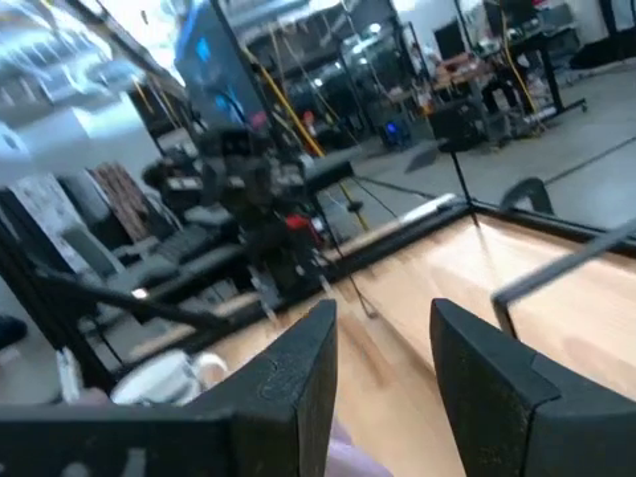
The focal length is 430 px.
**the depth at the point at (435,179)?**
Approximately 398 cm.

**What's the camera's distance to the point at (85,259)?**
Approximately 273 cm.

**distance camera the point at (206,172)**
Roughly 57 cm.

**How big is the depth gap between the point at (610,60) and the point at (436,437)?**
About 387 cm further away.

